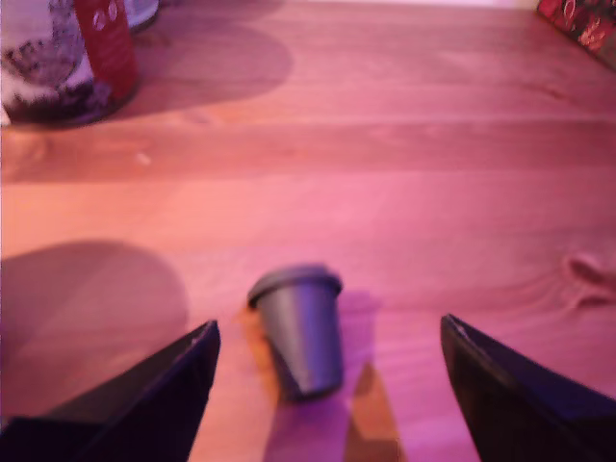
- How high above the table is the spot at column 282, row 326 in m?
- 0.026 meters.
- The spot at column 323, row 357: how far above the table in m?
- 0.024 meters.
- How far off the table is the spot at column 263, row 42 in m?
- 0.000 meters.
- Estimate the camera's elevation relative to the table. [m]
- 0.158 meters.
